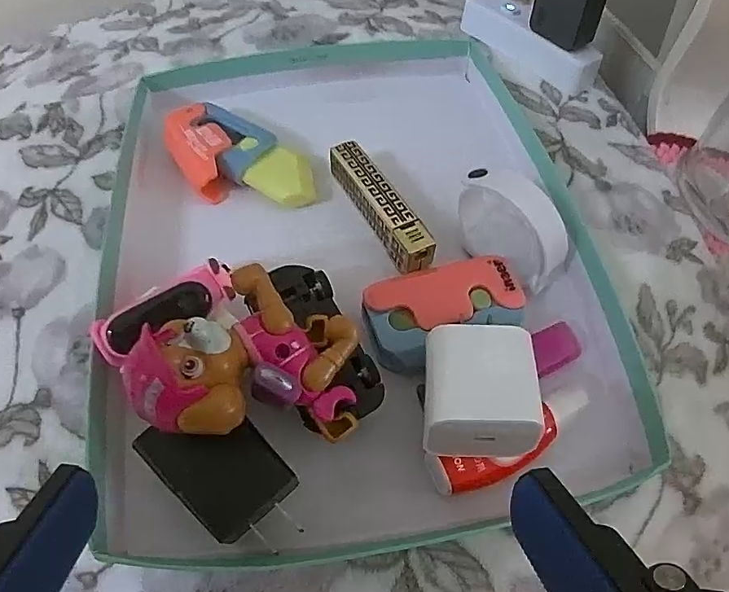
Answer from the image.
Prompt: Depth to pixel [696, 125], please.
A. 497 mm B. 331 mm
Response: B

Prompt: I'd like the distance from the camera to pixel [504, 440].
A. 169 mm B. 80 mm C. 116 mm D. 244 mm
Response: A

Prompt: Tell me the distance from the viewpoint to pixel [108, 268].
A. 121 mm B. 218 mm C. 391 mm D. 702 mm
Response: B

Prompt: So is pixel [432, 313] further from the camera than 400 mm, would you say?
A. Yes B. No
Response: B

